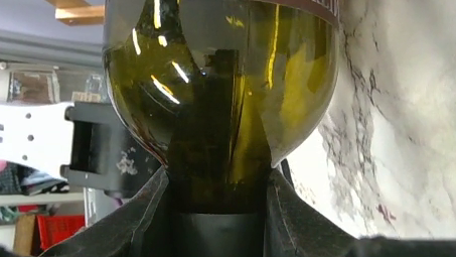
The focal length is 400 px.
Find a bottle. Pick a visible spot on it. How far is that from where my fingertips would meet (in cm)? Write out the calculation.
Where the fingertips would meet: at (225, 173), depth ~ 14.9 cm
Bottle: at (220, 53), depth ~ 9.8 cm
Ahead = object depth - fingertip depth = 9.8 - 14.9 = -5.1 cm
Right of the fingertips ~ 0.1 cm
Down from the fingertips ~ -3.6 cm
Total distance = sqrt(ahead**2 + right**2 + down**2) = sqrt((-5.1)**2 + 0.1**2 + (-3.6)**2) = 6.2 cm
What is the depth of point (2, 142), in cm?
32.1
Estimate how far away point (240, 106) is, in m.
0.10
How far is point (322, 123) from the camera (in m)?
0.31
